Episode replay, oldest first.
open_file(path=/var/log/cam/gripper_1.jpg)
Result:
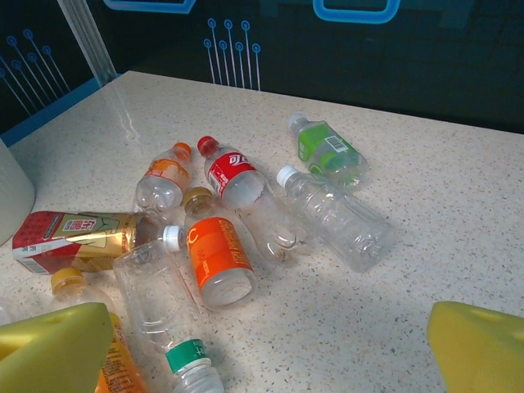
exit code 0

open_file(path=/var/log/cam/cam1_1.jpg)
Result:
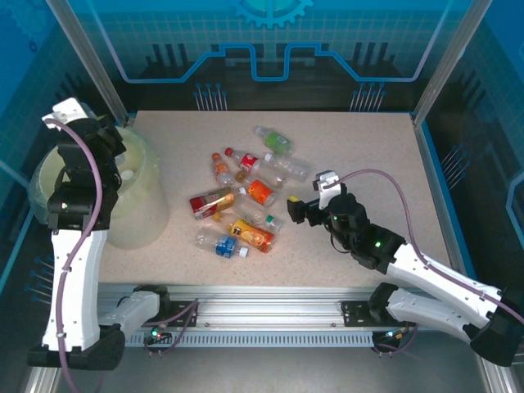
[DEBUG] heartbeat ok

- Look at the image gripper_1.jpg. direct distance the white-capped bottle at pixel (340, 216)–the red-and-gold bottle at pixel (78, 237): 28.3 cm.
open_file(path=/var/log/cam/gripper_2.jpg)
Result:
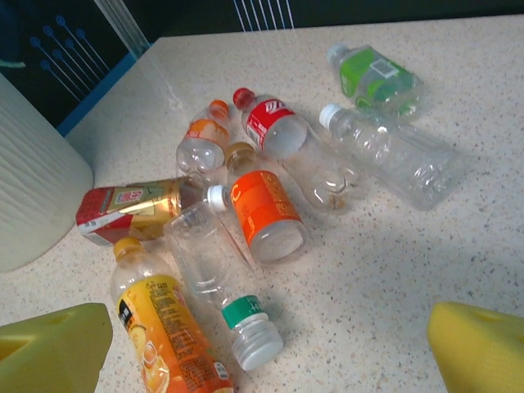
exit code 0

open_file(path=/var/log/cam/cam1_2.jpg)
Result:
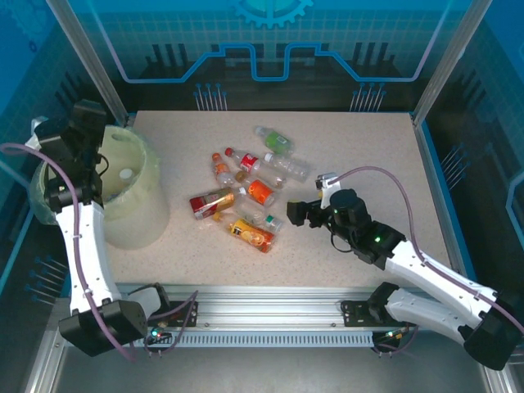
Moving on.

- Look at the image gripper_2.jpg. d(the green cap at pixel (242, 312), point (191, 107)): 39.7 cm.
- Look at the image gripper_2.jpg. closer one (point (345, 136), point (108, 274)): Point (345, 136).
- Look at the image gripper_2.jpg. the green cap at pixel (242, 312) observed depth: 26.4 cm.
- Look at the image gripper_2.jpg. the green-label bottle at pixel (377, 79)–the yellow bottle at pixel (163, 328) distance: 33.8 cm.
